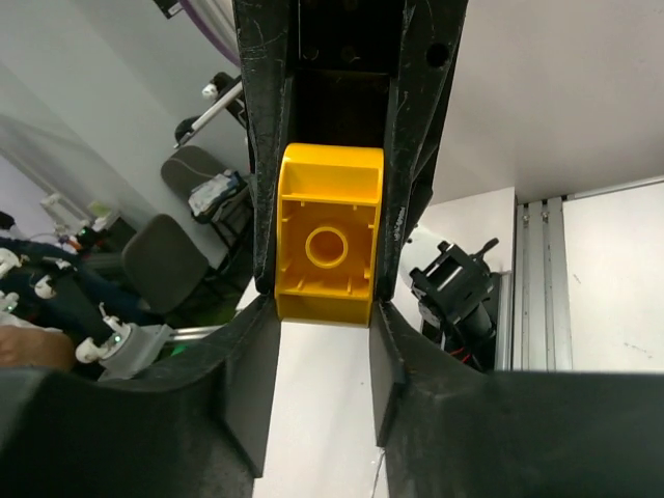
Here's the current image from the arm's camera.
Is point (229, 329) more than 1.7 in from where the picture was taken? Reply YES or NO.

YES

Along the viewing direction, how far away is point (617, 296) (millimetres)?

487 mm

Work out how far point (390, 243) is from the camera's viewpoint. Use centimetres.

12.8 cm

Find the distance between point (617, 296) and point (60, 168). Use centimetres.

297.4 cm

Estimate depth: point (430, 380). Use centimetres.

7.0 cm

